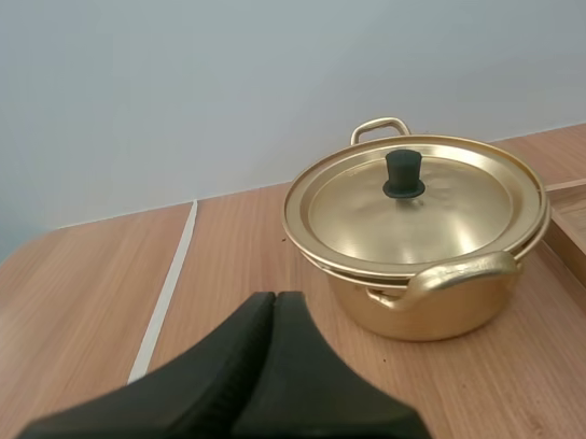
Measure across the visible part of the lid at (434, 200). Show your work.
True size ≈ 16.7 cm
Edge pixels: (285, 229), (538, 181)
Apparent size = √((538 - 285)² + (229 - 181)²) = 258 px
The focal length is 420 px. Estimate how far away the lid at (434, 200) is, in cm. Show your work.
Distance from the camera = focal length × true size / apparent size = 420 × 16.7 / 258 = 27.2 cm
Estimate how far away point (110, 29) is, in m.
0.396
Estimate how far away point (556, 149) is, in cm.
45.1
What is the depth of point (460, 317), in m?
0.246
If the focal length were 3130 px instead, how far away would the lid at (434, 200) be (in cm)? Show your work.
Distance from the camera = focal length × true size / apparent size = 3130 × 16.7 / 258 = 202.6 cm
